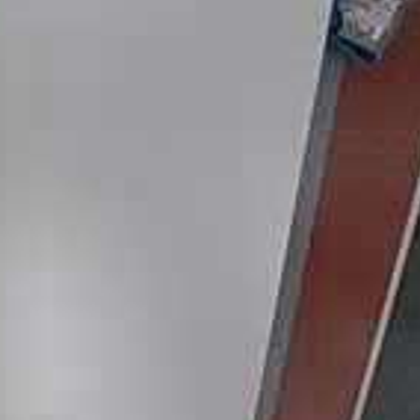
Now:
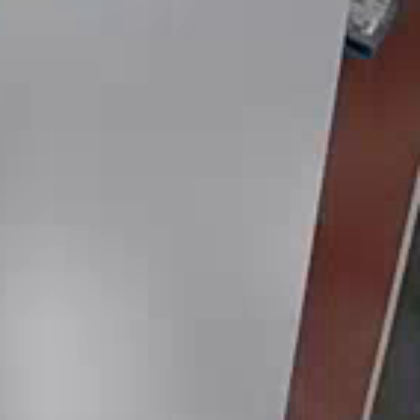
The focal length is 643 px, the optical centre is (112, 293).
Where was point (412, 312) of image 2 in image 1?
[406, 321]
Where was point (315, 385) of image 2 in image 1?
[304, 389]
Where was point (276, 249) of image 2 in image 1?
[253, 237]
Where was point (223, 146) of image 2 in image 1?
[201, 130]
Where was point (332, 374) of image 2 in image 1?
[323, 378]
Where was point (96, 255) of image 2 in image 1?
[68, 228]
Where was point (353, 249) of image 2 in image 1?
[349, 255]
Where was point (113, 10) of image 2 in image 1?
out of view
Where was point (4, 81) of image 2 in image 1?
out of view
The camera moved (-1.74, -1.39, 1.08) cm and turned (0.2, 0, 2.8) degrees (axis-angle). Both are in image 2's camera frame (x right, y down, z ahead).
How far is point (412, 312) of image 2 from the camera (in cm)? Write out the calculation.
Same point in image 1: (406, 321)
Lens distortion: small
Corrected for the turn = (406, 321) rotated by (-0.2, 0, -2.8) degrees = (407, 309)
Shift in x = 407 - 412 = -5 px, too small to triangulate
Depth by eye ≈ 329.0 cm
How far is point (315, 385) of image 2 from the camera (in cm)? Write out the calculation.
Same point in image 1: (304, 389)
Lens distortion: small
Corrected for the turn = (304, 389) rotated by (-0.2, 0, -2.8) degrees = (309, 382)
Shift in x = 309 - 315 = -6 px, too small to triangulate
Depth by eye ≈ 271.3 cm
